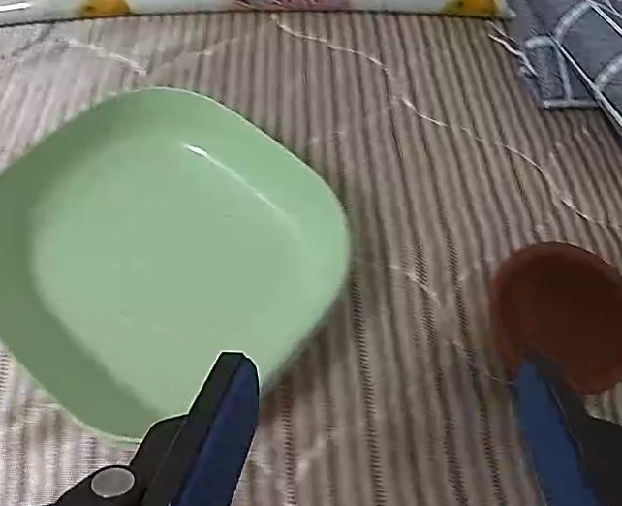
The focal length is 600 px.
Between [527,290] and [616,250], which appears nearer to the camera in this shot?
[527,290]

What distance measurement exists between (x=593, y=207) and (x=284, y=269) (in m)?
0.173

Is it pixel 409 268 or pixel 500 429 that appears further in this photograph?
pixel 409 268

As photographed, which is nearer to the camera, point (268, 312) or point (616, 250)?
point (268, 312)

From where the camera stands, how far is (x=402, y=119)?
32.4 centimetres

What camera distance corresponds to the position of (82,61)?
0.341 meters

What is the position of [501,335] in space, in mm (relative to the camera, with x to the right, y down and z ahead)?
(74, 33, 225)

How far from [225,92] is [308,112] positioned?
0.051 metres

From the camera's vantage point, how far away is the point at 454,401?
0.237 meters

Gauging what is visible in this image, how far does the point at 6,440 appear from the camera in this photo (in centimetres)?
21.7

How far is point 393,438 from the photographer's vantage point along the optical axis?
22.8 centimetres

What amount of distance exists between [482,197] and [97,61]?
0.244 m

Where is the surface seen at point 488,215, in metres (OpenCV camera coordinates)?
(0.089, -0.018, 0.290)

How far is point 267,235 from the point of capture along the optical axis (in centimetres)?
25.8

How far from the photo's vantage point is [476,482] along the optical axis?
0.218m

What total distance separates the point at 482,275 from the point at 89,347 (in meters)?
0.177

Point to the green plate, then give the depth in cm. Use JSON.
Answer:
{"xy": [157, 245], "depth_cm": 25.3}

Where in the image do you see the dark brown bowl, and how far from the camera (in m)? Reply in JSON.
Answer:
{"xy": [569, 313], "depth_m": 0.246}

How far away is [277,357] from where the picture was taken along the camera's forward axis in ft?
0.713
